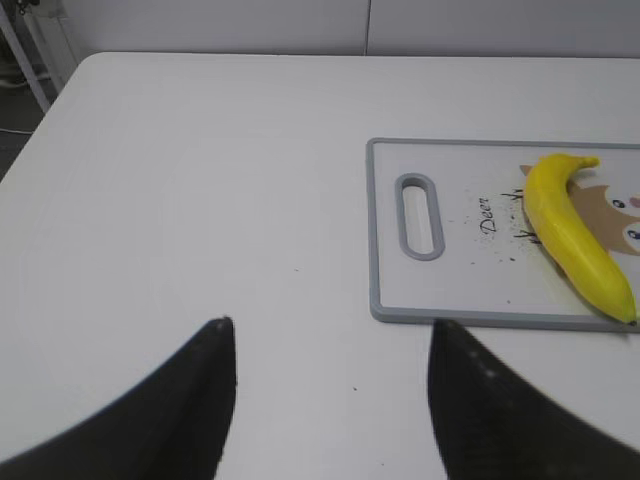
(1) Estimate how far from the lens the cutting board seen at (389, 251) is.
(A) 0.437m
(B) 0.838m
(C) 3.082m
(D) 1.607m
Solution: (A) 0.437m
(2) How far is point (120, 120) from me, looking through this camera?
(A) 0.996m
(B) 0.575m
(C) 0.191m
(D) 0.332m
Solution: (B) 0.575m
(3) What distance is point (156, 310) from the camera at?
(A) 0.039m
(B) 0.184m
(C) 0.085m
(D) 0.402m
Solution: (D) 0.402m
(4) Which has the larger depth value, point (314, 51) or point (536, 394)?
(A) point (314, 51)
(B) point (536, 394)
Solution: (A) point (314, 51)
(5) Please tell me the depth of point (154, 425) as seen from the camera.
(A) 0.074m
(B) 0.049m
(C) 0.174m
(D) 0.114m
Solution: (A) 0.074m
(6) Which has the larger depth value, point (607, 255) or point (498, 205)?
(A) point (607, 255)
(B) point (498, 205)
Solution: (B) point (498, 205)
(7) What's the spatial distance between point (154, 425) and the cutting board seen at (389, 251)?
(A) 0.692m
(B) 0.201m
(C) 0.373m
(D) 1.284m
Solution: (C) 0.373m
